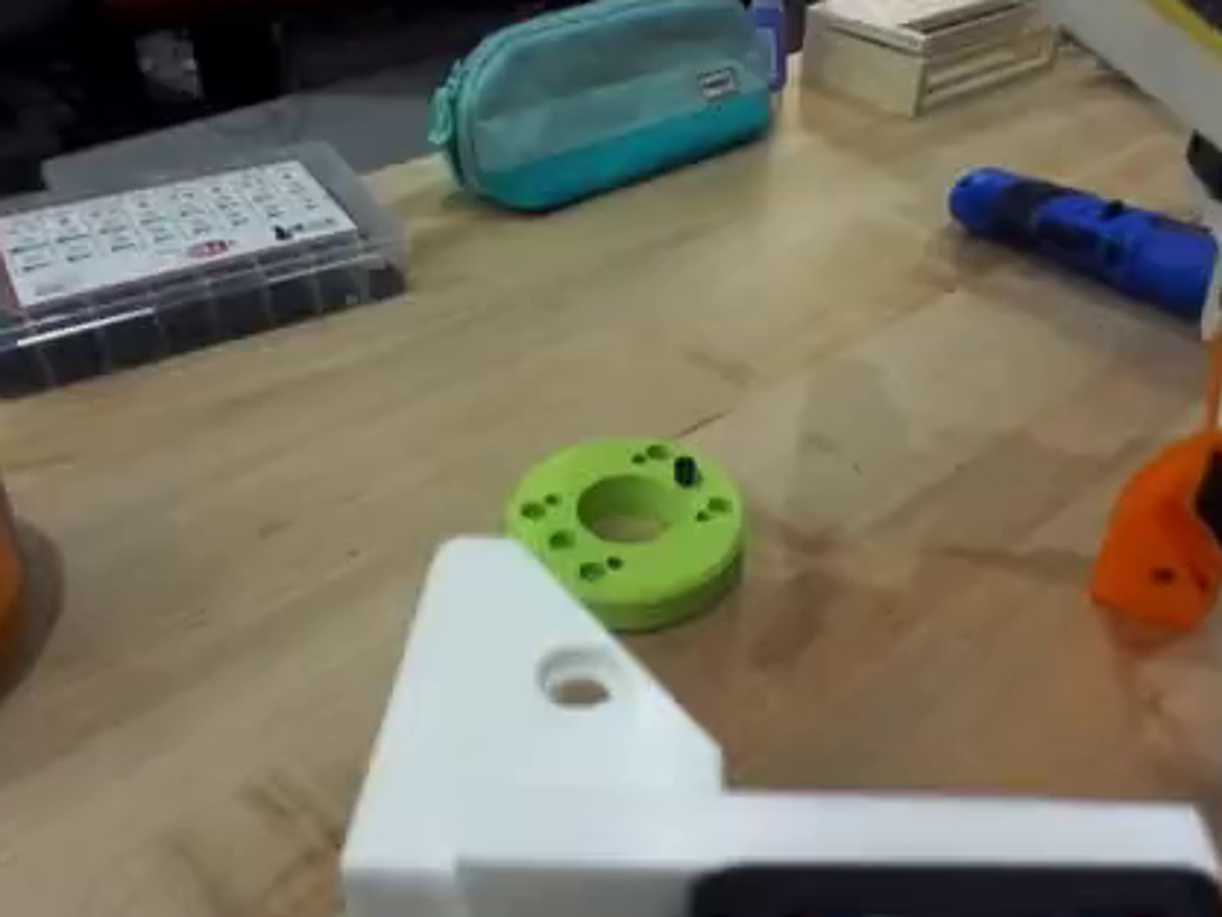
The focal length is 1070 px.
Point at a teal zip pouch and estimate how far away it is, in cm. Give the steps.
Location: (611, 89)
Endpoints: (572, 7), (630, 179)
Apparent size = √((630 - 572)² + (179 - 7)²) = 182 px
Actual size ≈ 10.3 cm
Distance from the camera = focal length × actual size / apparent size = 1070 × 10.3 / 182 = 60.6 cm
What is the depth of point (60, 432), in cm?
44.6
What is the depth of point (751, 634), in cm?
37.7
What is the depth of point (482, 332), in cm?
52.3
